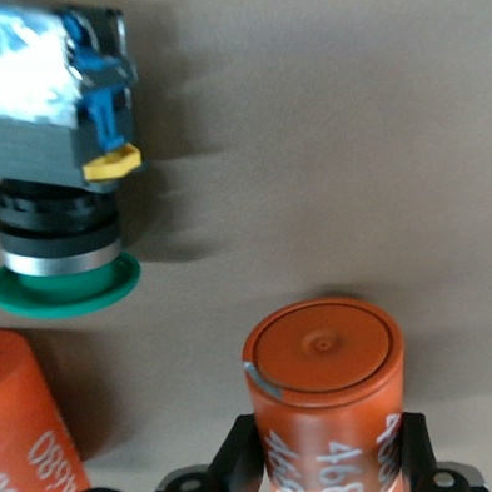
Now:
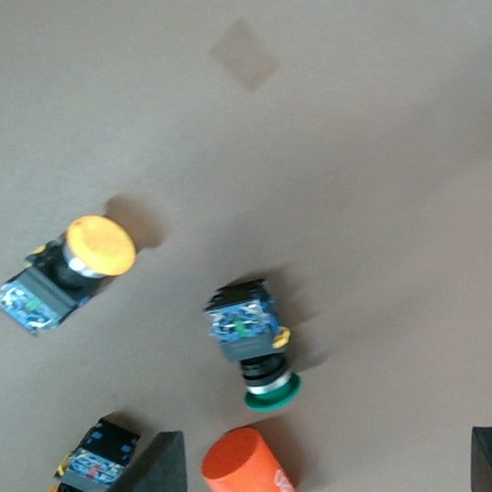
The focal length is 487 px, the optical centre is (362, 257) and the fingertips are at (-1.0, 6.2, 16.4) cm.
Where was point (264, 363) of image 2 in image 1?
[53, 206]
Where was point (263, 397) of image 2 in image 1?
[36, 285]
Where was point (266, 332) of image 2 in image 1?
[71, 127]
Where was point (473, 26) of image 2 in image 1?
out of view
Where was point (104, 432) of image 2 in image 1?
out of view
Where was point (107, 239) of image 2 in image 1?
out of view
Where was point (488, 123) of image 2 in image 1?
out of view
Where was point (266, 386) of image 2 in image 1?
[48, 260]
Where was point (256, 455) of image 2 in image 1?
[0, 394]
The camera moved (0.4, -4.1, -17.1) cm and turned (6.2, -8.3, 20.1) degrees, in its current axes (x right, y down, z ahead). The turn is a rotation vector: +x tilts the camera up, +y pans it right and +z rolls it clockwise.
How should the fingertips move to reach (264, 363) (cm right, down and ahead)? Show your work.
In image 1: (53, 206)
Lens distortion: small
Without the rotation = (53, 206) rotated by (-6.2, 8.3, -20.1) degrees = (152, 350)
Parallax in x = 152 - 264 = -112 px
Pixels from centre = 152 - 362 = -210 px
Depth = (focal length * move right - pixels from centre * move ahead) / parallax = (487 * 0.4 - (-210) * (-17.1)) / (-112) = (194.8 - 3591) / (-112) = -3396.2 / (-112) = 30.3 cm
Right of the camera = (x - centre x) * depth / focal length = (264 - 362) * 30.3 / 487 = -6.1 cm
Down from the camera = (y - centre y) * depth / focal length = (363 - 257) * 30.3 / 487 = 6.6 cm
From the fingertips = (right, down, depth) - fingertips = (-6.1, 6.6, 30.3) - (-1.0, 6.2, 16.4) = (-5.1, 0.4, 13.9) cm
Would the fingertips close on that exact spot? no
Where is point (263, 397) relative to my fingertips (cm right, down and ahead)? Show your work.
In image 1: (36, 285)
Lens distortion: small
Without the rotation = (36, 285) rotated by (-6.2, 8.3, -20.1) degrees = (158, 426)
Parallax in x = 158 - 263 = -105 px
Pixels from centre = 158 - 362 = -204 px
Depth = (focal length * move right - pixels from centre * move ahead) / parallax = (487 * 0.4 - (-204) * (-17.1)) / (-105) = (194.8 - 3488.4) / (-105) = -3293.6 / (-105) = 31.4 cm
Right of the camera = (x - centre x) * depth / focal length = (263 - 362) * 31.4 / 487 = -6.4 cm
Down from the camera = (y - centre y) * depth / focal length = (397 - 257) * 31.4 / 487 = 9.0 cm
From the fingertips = (right, down, depth) - fingertips = (-6.4, 9.0, 31.4) - (-1.0, 6.2, 16.4) = (-5.4, 2.8, 15.0) cm
Would the fingertips close on that exact spot? no
